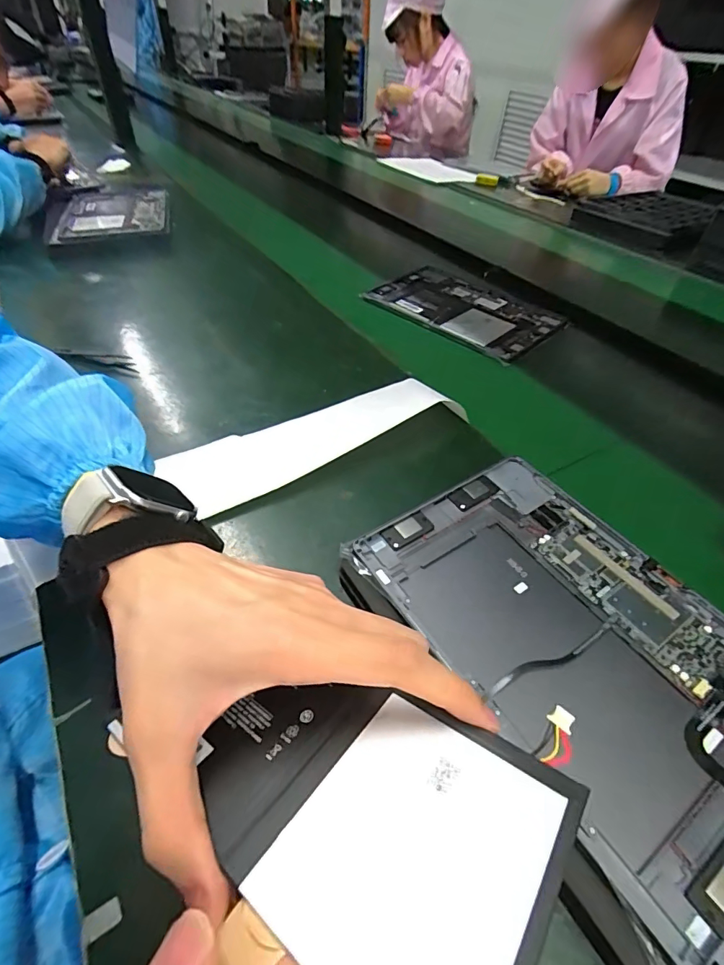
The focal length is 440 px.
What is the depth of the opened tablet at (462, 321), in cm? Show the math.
Edges: (362, 295), (564, 325)
Physical size ~ 30.0 cm
Apparent size = sqrt((564 - 362)**2 + (325 - 295)**2) = 204 px
Depth = focal length * physical size / apparent size = 440 * 30.0 / 204 = 64.7 cm
